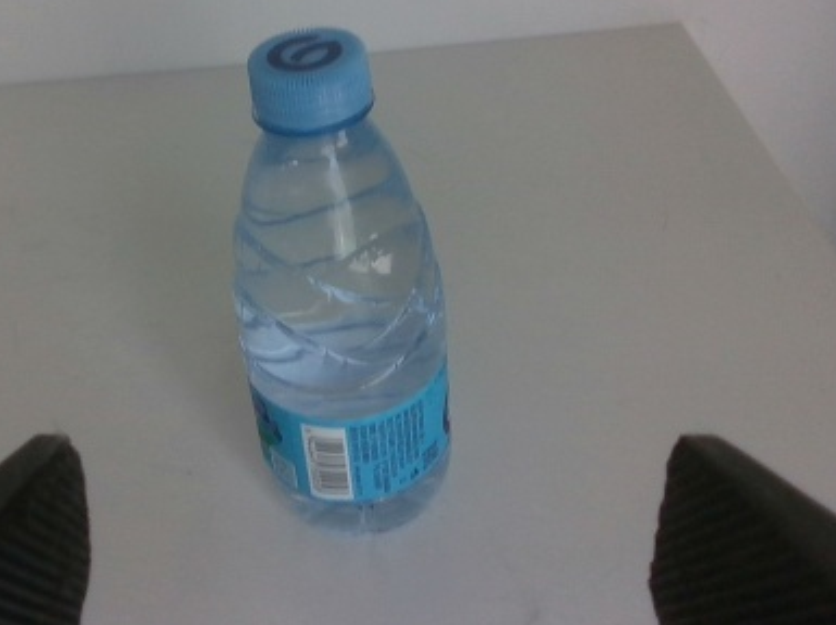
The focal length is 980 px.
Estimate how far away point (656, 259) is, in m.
0.426
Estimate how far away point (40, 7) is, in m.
0.590
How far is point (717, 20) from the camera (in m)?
0.606
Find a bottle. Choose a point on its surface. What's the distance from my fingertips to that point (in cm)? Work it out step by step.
Where the fingertips would meet: pixel (366, 510), depth ≈ 11.9 cm
Bottle: pixel (339, 285), depth ≈ 26.4 cm
Ahead = object depth - fingertip depth = 26.4 - 11.9 = 14.5 cm
Right of the fingertips ≈ 0.2 cm
Down from the fingertips ≈ -2.1 cm
Total distance = √(ahead² + right² + down²) = √(14.5² + 0.2² + (-2.1)²) = 14.7 cm
